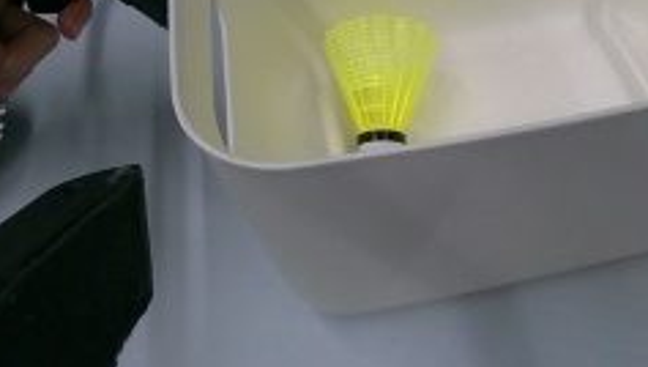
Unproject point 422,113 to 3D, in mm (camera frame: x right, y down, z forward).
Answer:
(57, -40, 338)

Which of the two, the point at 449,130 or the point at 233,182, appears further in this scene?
the point at 449,130

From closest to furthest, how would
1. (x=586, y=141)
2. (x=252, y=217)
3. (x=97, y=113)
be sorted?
(x=586, y=141) < (x=252, y=217) < (x=97, y=113)

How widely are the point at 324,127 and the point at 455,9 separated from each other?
10.7cm

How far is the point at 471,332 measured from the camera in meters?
0.278

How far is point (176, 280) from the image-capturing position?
31.4cm

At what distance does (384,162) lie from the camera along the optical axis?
0.523 feet

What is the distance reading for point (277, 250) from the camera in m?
0.216

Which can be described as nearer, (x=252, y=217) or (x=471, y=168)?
(x=471, y=168)

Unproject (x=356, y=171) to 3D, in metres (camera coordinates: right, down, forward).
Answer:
(0.009, -0.004, 0.162)

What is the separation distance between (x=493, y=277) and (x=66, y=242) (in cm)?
21.5

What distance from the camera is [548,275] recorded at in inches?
11.22

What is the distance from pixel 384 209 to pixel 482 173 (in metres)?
0.032

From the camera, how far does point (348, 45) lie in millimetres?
312

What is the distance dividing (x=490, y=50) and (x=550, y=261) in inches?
6.03

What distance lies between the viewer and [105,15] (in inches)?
16.54

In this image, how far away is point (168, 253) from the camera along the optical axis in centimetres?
32.3

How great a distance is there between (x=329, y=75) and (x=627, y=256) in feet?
0.623

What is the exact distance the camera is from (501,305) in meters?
0.282

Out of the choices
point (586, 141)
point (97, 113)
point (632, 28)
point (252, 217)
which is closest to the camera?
point (586, 141)

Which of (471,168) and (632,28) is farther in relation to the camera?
(632,28)

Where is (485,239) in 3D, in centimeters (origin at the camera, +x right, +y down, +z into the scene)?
(6.0, 2.1, 21.9)

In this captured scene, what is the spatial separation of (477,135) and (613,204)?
8.9 centimetres
